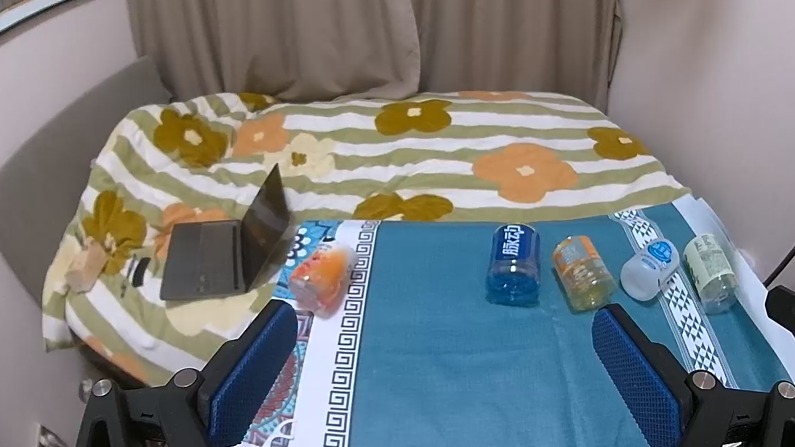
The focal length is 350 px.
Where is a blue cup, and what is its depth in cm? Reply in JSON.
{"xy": [513, 264], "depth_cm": 38.5}
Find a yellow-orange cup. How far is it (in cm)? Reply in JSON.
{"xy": [581, 271], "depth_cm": 38.3}
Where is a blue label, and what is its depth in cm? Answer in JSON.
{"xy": [662, 251], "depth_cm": 39.2}
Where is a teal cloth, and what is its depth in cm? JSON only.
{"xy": [461, 384], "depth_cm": 33.1}
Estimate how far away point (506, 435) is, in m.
0.28
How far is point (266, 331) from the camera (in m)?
0.09
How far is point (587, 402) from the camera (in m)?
0.30
